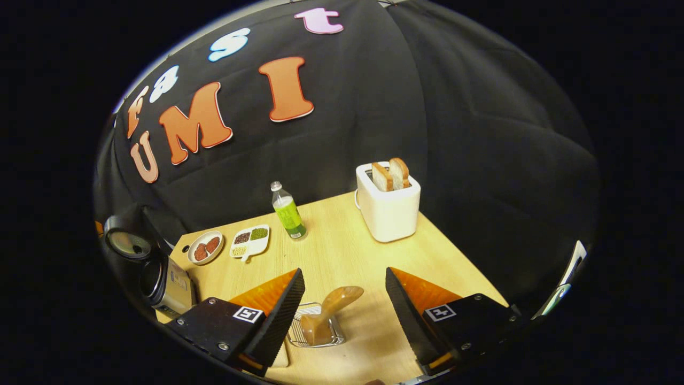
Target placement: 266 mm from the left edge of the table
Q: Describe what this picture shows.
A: A fisheye view shows an open gripper with orange and black jaws over a light wooden table holding a white appliance with bread in it, a green-labelled bottle and small dishes of food, in front of a black backdrop with colourful letters.
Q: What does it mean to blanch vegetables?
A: Boil them briefly, then cool them in ice water.
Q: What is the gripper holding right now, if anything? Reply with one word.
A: Nothing
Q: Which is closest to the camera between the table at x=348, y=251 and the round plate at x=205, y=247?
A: table
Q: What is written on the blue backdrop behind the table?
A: The backdrop is black; it says "Fast UMI".
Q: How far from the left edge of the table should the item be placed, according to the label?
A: It should be placed 266 mm from the left edge of the table.
